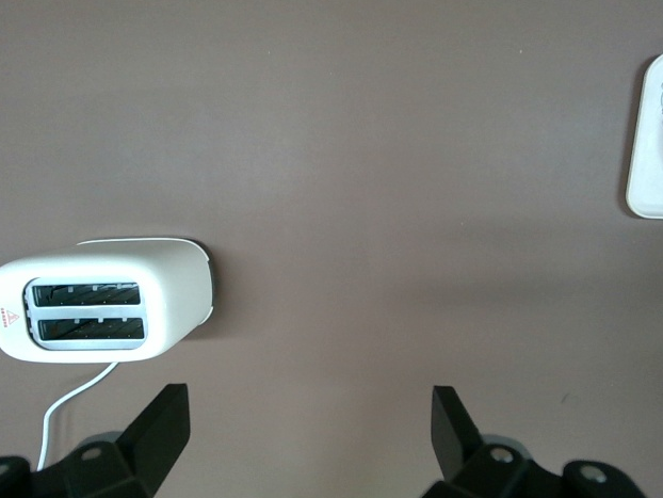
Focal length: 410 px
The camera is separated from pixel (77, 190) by sixty-two centimetres.
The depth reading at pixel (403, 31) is fifty-six centimetres.
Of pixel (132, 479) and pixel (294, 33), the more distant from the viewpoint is pixel (294, 33).
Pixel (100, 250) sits fifty-three centimetres from the camera.
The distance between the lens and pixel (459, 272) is sixty centimetres.
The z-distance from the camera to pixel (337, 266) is sixty-one centimetres.
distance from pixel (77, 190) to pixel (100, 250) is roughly fifteen centimetres
